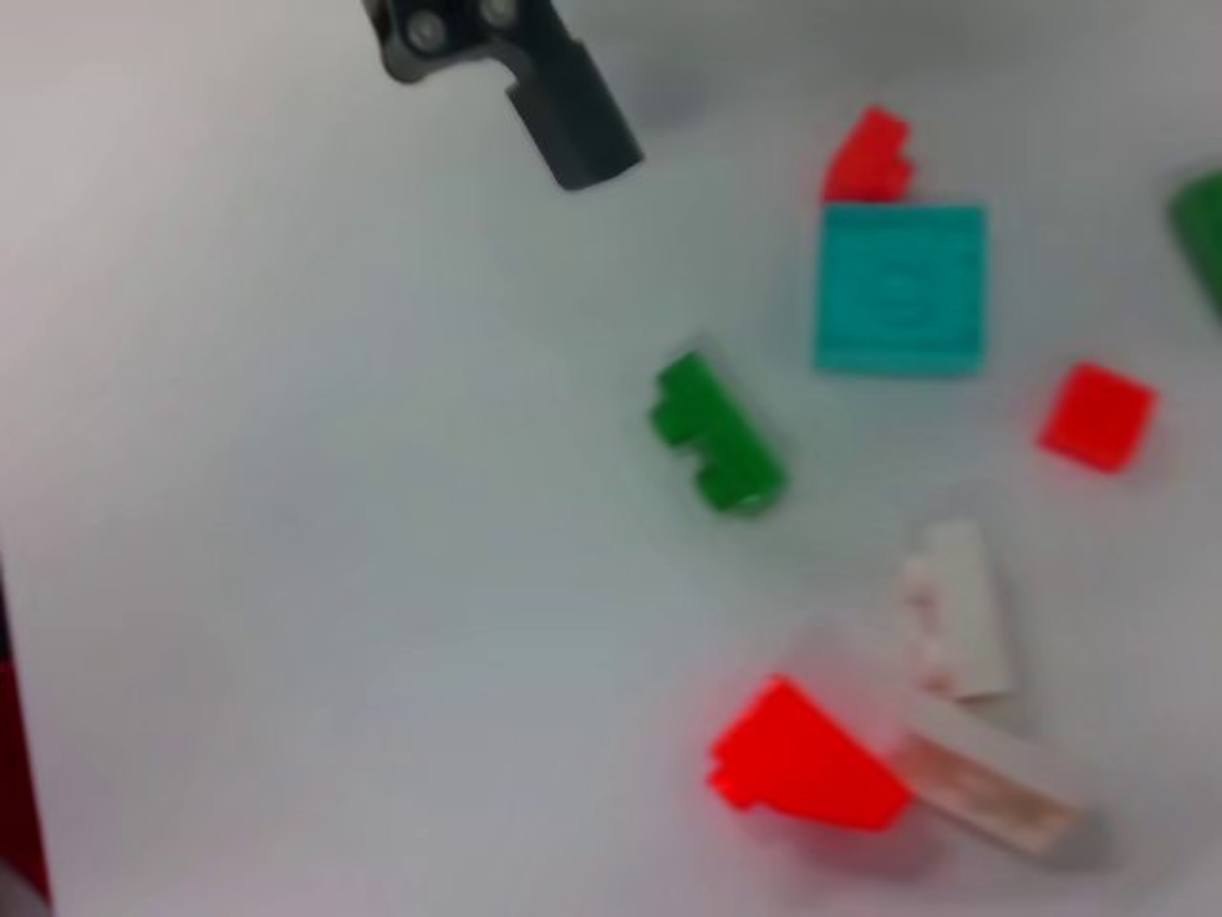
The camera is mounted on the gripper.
- the teal block @ (902, 277) grip opening: 3.1 cm
- the green block @ (697, 419) camera range: 21.8 cm
- spatial distance the green block @ (697, 419) to the teal block @ (902, 277): 4.9 cm
- the teal block @ (902, 277) z-depth: 22.5 cm
